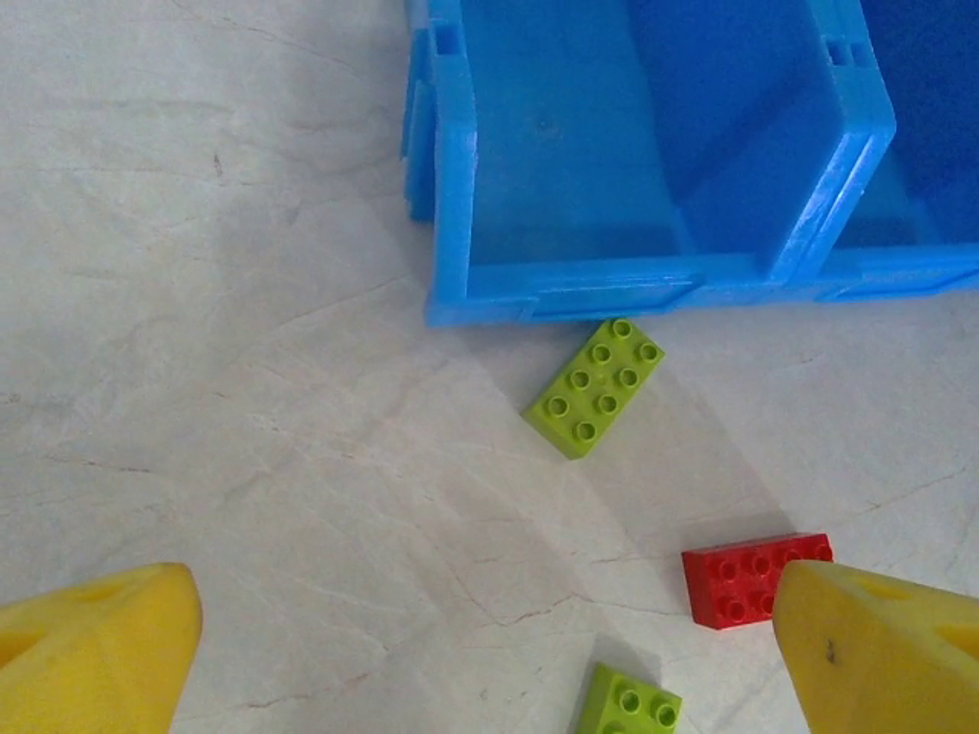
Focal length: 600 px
(1) Would the gripper have to move left or right to meet the red lego at (731, 580)?
Solution: right
(2) Is the lime green lego at (572, 413) positioned less than 24 cm from the arm's fingertips? Yes or no?
Solution: yes
(3) Is the red lego at (731, 580) still farther away than 20 cm along the line the tool tip is pointing? Yes or no?
Solution: no
